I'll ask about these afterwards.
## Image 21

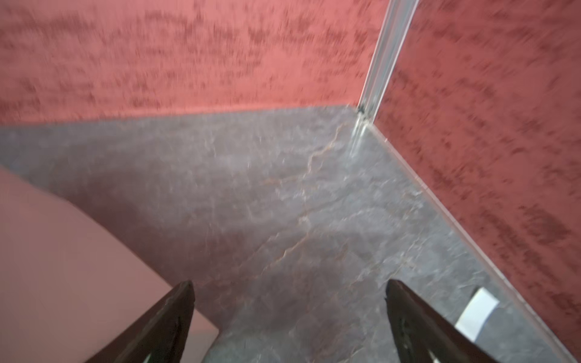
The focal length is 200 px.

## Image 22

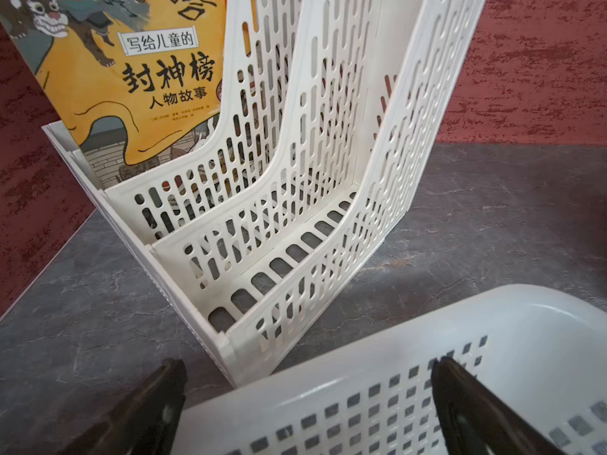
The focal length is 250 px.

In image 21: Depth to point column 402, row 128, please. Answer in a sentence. I'd estimate 40.4cm.
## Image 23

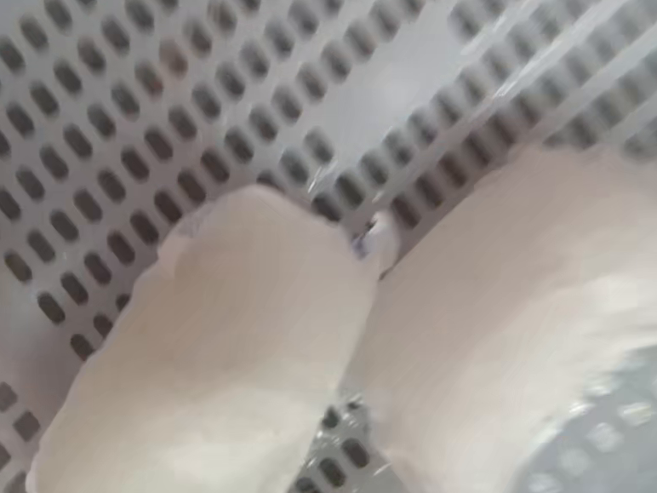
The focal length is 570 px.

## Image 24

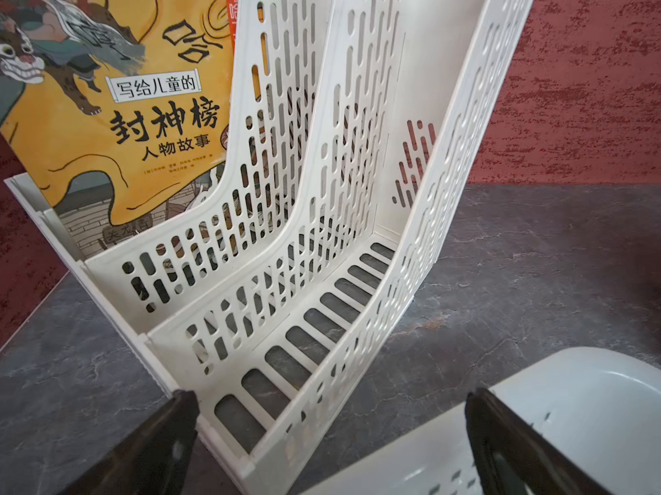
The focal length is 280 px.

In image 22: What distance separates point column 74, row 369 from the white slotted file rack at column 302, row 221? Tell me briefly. Just about 22.5cm.
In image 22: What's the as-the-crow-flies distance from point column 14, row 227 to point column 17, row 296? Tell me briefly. Roughly 7.3cm in a straight line.
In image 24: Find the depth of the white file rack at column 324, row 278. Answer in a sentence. Its depth is about 28.4cm.
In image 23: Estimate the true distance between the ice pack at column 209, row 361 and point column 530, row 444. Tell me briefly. About 7.8cm apart.
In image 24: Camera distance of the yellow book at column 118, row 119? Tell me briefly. Roughly 18.5cm from the viewpoint.
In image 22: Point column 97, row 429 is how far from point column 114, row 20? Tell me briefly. roughly 23.4cm
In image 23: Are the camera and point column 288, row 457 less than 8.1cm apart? no
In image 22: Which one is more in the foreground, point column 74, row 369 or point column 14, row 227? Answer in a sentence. The closer one is point column 74, row 369.
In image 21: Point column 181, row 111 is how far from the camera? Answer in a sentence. I'd estimate 41.1cm.
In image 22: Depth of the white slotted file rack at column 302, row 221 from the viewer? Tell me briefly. About 29.2cm.
